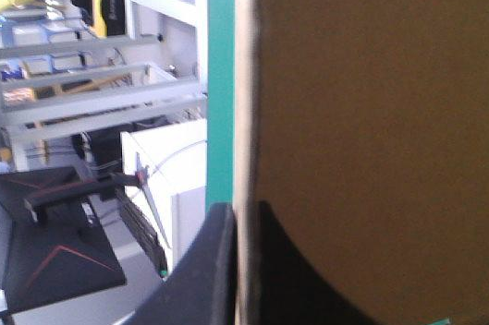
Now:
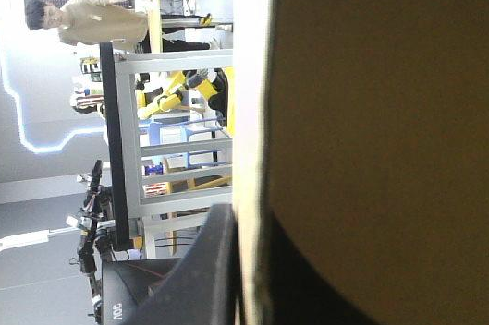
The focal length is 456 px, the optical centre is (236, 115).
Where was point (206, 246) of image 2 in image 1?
on the gripper
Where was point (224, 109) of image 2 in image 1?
[88, 6]
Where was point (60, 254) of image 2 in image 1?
out of view
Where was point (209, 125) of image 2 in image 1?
[72, 24]
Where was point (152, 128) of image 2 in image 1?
[4, 28]
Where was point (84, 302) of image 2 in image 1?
out of view
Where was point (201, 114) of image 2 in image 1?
[62, 11]
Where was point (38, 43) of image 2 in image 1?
out of view
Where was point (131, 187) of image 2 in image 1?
out of view
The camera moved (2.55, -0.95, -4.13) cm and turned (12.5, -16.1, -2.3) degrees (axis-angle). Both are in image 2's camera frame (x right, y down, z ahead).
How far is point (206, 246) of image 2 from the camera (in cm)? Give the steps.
Match in image 1: it moves with the camera, so can't triangulate
Estimated depth ≈ 9.2 cm
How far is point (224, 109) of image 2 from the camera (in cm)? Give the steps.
Match in image 1: (88, 6)
Lens distortion: small
Corrected for the turn = (88, 6) rotated by (-12.5, 16.1, 2.3) degrees = (226, 108)
Parallax in x = 226 − 224 = 2 px, too small to triangulate
Estimated depth ≈ 308.8 cm
